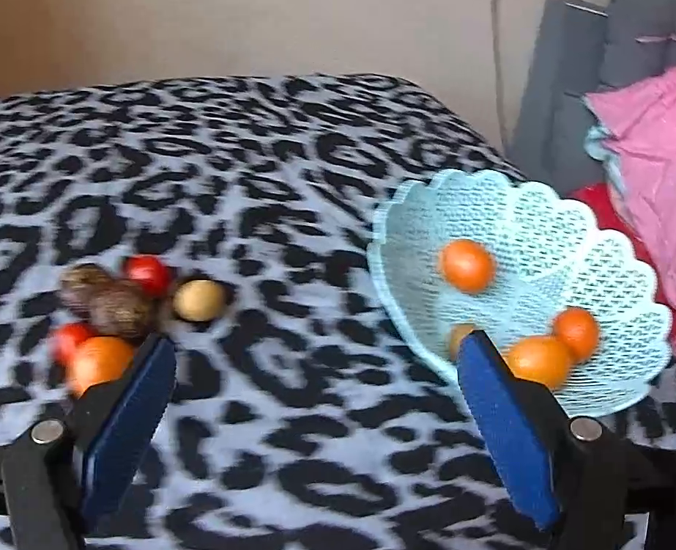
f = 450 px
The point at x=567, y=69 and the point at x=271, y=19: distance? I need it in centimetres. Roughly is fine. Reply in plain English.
A string stretched from the point at x=567, y=69 to the point at x=271, y=19 would measure 91 centimetres.

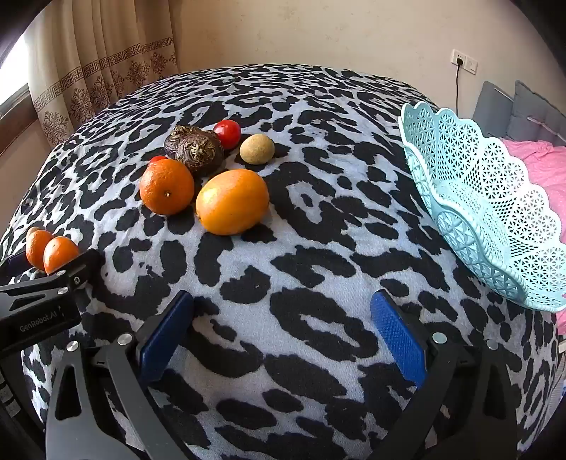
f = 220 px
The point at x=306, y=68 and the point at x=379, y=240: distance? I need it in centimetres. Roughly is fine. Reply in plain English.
A string stretched from the point at x=306, y=68 to the point at x=379, y=240 would measure 42 centimetres.

